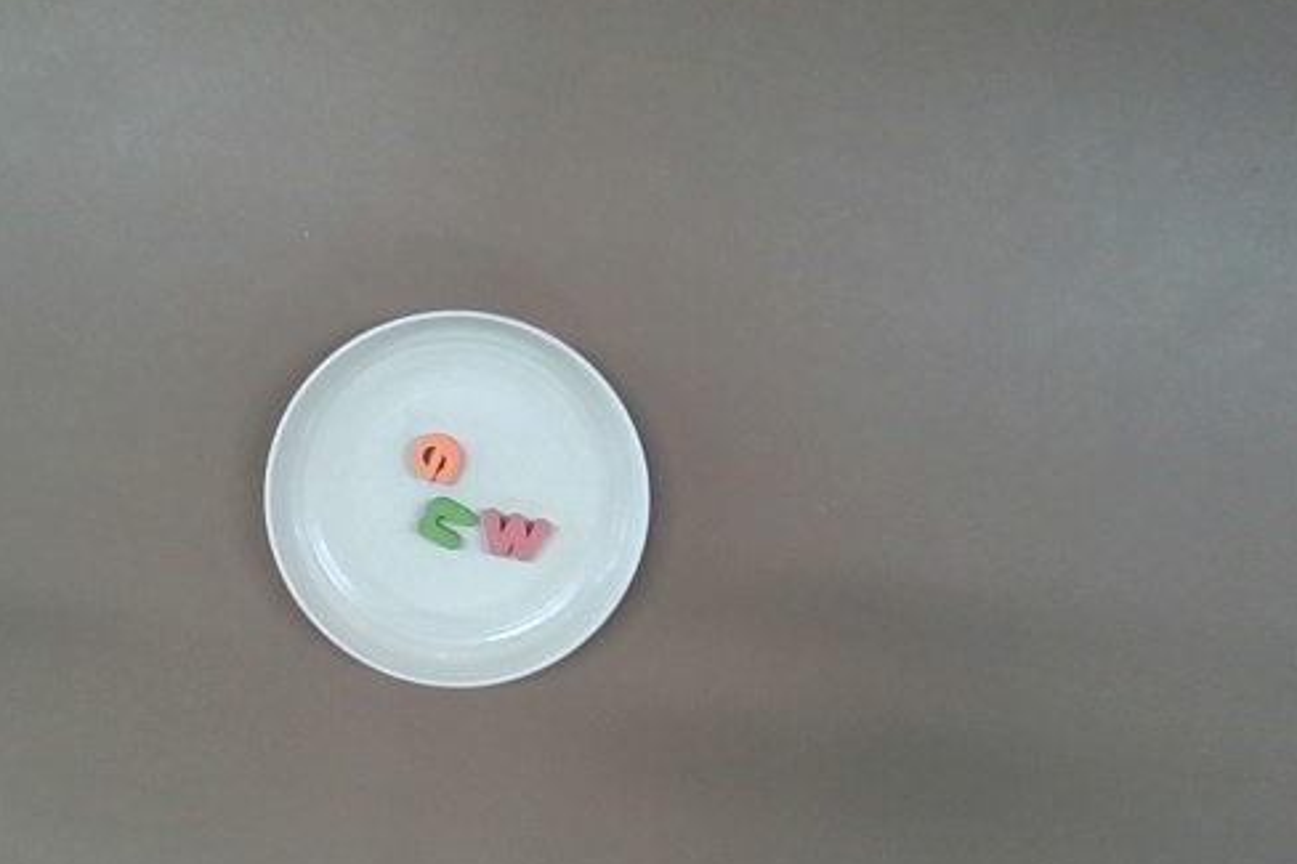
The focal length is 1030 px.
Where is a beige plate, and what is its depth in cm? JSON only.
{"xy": [354, 596], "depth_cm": 56.1}
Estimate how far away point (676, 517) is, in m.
0.558
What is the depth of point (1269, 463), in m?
0.547
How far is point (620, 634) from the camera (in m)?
0.574
